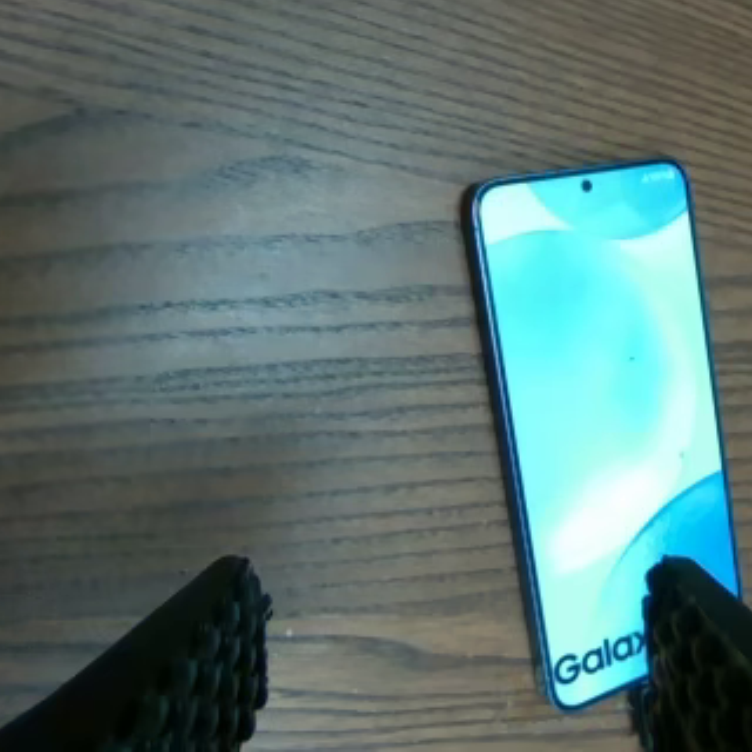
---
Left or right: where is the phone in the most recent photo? Right.
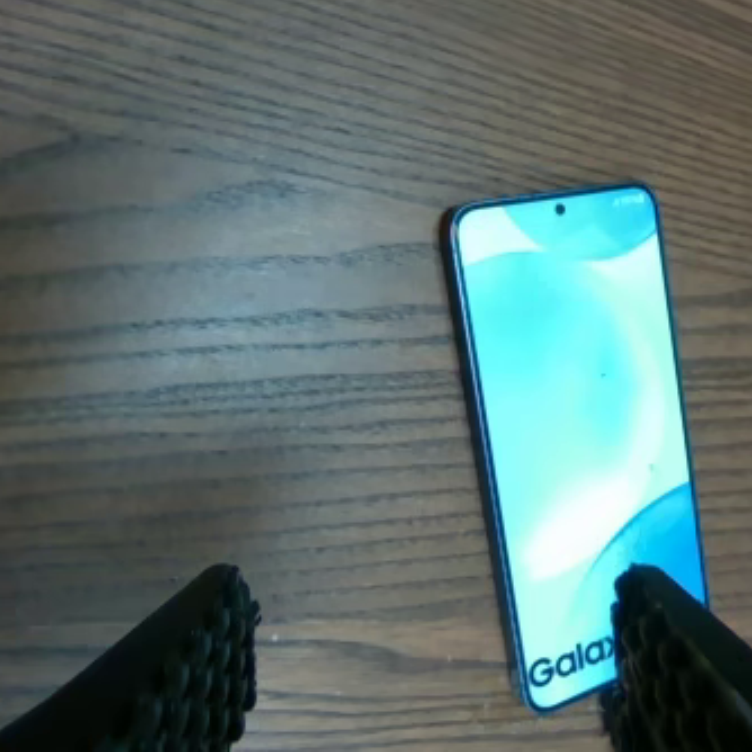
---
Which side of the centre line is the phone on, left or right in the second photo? Right.
